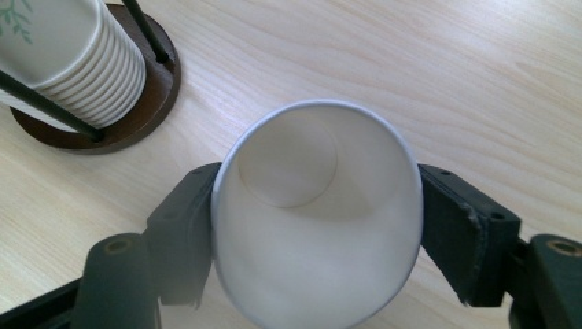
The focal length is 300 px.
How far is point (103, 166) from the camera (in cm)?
18.9
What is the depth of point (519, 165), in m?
0.193
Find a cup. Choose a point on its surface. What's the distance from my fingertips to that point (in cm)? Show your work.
Where the fingertips would meet: pixel (314, 181), depth ≈ 11.2 cm
Cup: pixel (317, 191), depth ≈ 16.2 cm
Ahead = object depth − fingertip depth = 16.2 − 11.2 = 5.0 cm
Right of the fingertips ≈ 0.6 cm
Down from the fingertips ≈ 0.8 cm
Distance = √(ahead² + right² + down²) = √(5.0² + 0.6² + 0.8²) = 5.1 cm
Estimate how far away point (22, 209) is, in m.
0.182
